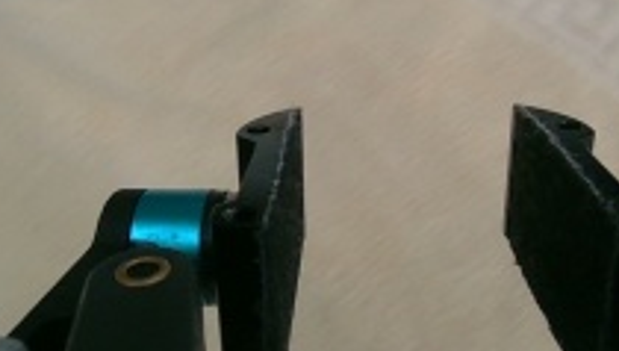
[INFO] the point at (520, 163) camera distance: 0.11 meters
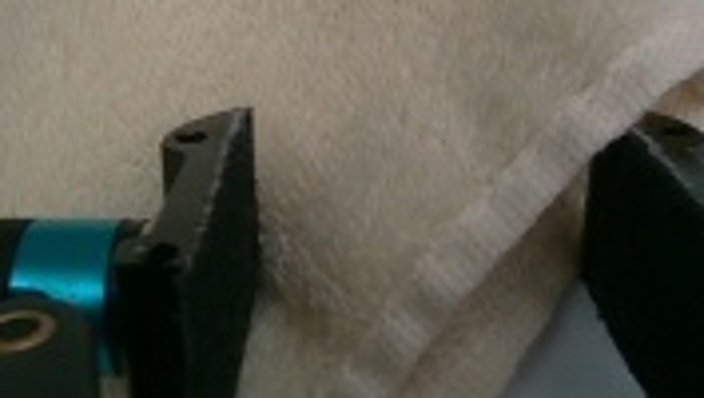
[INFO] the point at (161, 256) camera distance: 0.07 meters
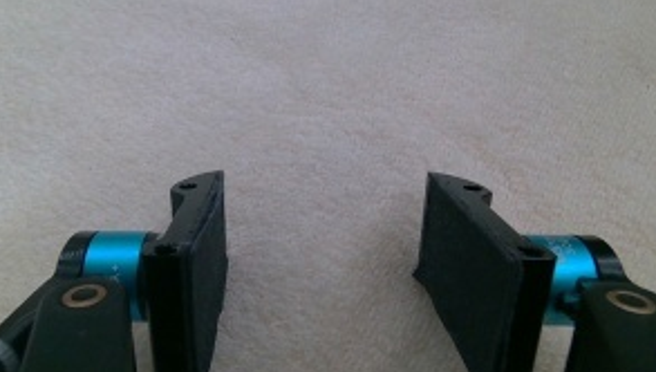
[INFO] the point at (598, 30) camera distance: 0.17 meters
